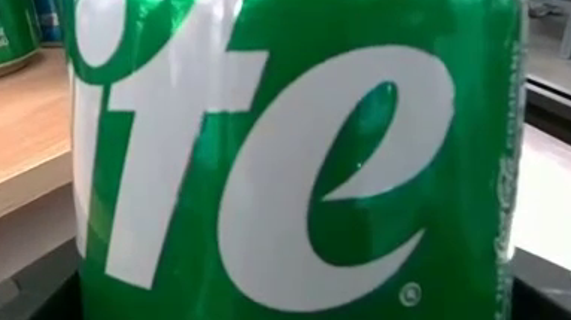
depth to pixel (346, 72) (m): 0.058
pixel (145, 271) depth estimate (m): 0.062
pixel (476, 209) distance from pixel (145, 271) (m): 0.044
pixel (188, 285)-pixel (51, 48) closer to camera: pixel (188, 285)
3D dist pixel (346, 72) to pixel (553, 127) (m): 0.268
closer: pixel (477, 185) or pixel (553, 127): pixel (477, 185)
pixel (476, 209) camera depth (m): 0.065
